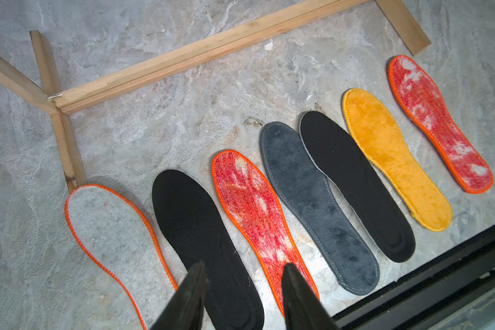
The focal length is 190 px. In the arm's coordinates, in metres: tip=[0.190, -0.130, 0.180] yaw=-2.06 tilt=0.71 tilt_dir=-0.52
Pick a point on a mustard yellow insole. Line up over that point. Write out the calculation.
Mustard yellow insole: at (372, 126)
Where the gripper would land: (239, 235)
Gap right in the image ≈ 0.216 m
Gap up in the image ≈ 0.157 m
Image right, in the arm's axes = (cos(yaw), sin(yaw)) = (cos(-2.06), sin(-2.06)) = (-0.470, -0.883)
Image up, in the arm's axes = (-sin(yaw), cos(yaw)) = (0.883, -0.470)
Move = gap right * image right + gap up * image up = 0.216 * (-0.470, -0.883) + 0.157 * (0.883, -0.470) = (0.037, -0.265) m
New position = tip + move = (0.190, -0.130) + (0.037, -0.265) = (0.227, -0.395) m
Length of the move = sqrt(0.037^2 + (-0.265)^2) = 0.268 m
Already lined up (within 0.02 m)? 0.268 >= 0.02, so no
